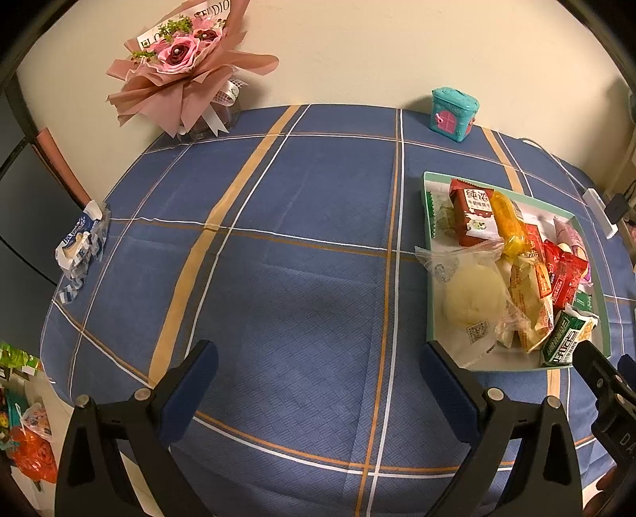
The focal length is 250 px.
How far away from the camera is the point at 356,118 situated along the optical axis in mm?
397

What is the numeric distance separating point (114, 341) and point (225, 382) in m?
0.18

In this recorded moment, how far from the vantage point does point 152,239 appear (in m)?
0.30

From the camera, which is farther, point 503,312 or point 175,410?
point 503,312

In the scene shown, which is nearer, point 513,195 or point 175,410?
point 175,410

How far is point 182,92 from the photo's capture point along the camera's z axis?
0.952 ft

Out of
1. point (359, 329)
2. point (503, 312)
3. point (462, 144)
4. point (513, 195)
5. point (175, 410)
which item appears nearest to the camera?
point (175, 410)

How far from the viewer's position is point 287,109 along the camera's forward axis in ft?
1.48

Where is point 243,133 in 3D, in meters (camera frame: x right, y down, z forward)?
(-0.146, -0.281, 0.415)

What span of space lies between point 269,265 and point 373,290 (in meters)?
0.11

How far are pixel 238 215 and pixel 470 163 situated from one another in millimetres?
365

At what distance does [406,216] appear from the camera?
26.8 cm

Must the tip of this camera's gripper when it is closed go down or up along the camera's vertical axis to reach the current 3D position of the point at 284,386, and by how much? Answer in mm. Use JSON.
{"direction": "down", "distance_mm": 63}

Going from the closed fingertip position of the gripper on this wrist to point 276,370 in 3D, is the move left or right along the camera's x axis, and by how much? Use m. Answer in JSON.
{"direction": "left", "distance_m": 0.035}

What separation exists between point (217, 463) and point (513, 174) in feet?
1.85

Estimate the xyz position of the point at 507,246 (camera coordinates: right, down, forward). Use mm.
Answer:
(201, -29, 199)

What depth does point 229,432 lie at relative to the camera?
0.17 m

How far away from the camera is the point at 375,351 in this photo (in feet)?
0.66

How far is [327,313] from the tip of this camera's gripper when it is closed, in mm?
93

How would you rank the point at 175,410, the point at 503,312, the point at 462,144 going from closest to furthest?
the point at 175,410
the point at 503,312
the point at 462,144

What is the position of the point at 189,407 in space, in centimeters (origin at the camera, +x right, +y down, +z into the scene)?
(-4.8, 5.0, 7.3)

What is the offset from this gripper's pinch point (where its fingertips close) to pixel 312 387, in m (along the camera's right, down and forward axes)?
(-0.003, 0.062, 0.061)

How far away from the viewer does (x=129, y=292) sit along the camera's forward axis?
260 millimetres

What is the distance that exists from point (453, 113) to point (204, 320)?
1.582 feet

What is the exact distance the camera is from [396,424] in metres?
0.17

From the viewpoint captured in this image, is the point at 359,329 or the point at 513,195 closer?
the point at 359,329

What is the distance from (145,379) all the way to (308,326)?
194 millimetres
